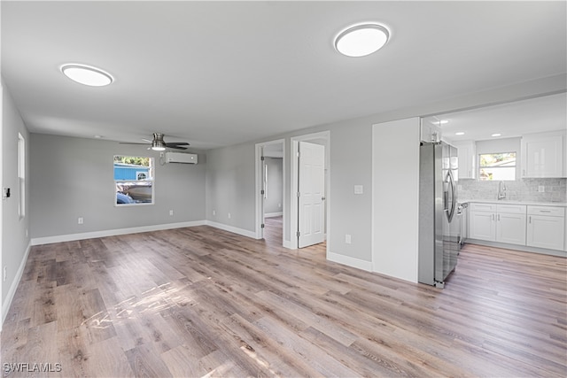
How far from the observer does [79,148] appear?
227 inches

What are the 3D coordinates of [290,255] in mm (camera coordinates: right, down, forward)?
(122, 1223, 4602)

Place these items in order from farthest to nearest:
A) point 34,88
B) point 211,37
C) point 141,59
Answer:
point 34,88, point 141,59, point 211,37

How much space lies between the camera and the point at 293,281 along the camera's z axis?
3.35 m

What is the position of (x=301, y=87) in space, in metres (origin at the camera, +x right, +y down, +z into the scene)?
(0.19, -1.06, 2.61)

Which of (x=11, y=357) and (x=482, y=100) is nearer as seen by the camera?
(x=11, y=357)

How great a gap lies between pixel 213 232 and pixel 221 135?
270 cm

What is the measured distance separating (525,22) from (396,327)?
2.46 m

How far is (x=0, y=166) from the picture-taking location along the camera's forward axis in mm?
2275

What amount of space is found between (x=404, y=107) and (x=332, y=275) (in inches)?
98.4

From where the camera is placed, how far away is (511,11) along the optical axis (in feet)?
4.75

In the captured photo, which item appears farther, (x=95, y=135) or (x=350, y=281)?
(x=95, y=135)

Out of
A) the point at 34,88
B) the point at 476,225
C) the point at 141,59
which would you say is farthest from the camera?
the point at 476,225

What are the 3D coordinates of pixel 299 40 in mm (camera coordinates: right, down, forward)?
(108, -1033, 1735)

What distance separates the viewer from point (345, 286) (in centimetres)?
320

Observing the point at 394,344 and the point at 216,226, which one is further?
the point at 216,226

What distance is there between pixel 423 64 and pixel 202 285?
3373 millimetres

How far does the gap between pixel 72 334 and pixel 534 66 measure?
4602 mm

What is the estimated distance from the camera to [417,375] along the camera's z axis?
5.60 ft

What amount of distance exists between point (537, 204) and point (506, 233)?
2.42 ft

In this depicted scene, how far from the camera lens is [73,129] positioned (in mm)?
4812

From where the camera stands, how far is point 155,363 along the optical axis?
183 cm

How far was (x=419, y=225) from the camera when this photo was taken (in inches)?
130
